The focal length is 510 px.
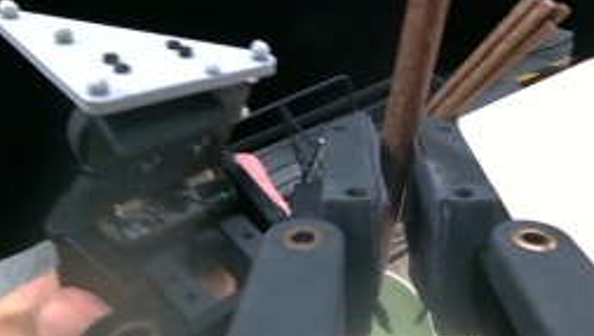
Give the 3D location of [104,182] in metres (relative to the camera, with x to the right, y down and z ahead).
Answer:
(-0.063, 0.004, 0.175)

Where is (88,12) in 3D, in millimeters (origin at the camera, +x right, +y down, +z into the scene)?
(-426, -320, 1060)

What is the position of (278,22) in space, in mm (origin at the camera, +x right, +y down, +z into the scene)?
(-42, -343, 1182)

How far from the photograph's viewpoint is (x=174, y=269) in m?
0.17

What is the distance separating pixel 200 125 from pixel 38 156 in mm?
1186

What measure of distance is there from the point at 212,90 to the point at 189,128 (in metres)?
0.02

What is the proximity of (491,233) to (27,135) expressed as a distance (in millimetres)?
1278

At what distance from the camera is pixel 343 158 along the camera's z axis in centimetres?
9.1

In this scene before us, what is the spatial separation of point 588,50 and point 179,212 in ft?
5.43

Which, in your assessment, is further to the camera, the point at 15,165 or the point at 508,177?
the point at 15,165

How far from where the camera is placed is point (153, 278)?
0.17 meters

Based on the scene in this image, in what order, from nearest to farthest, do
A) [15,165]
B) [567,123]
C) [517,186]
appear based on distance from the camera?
[517,186] → [567,123] → [15,165]

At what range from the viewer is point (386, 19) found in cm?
126.3

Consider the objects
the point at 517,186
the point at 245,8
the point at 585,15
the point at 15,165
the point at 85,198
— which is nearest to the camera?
the point at 85,198

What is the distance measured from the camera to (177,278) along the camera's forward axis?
0.17 meters

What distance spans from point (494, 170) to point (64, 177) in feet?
3.52

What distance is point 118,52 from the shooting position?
0.564 ft

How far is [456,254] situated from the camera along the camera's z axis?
7.6cm

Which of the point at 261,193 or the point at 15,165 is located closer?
the point at 261,193

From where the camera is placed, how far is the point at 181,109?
17.5 cm

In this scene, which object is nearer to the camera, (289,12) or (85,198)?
(85,198)

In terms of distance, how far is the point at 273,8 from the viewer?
1.16 metres

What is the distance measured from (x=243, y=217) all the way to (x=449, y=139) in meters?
0.12
